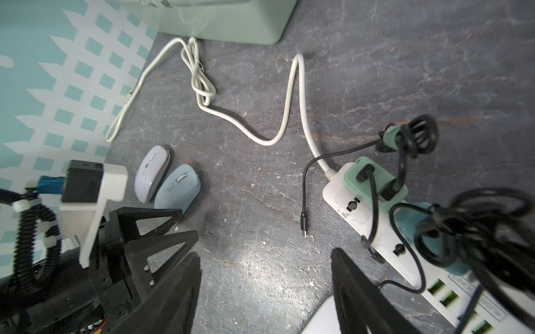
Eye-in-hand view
(1) Is the target, the lavender mouse at (152, 173), left or right of where the fingers are?
Solution: left
(2) Is the target, the white power strip at (384, 238), left or right of where the fingers are?
Solution: right
(3) Please tell me the depth of the white power strip at (384, 238) as seen from the camera. Answer in centimeters.
Solution: 17.3
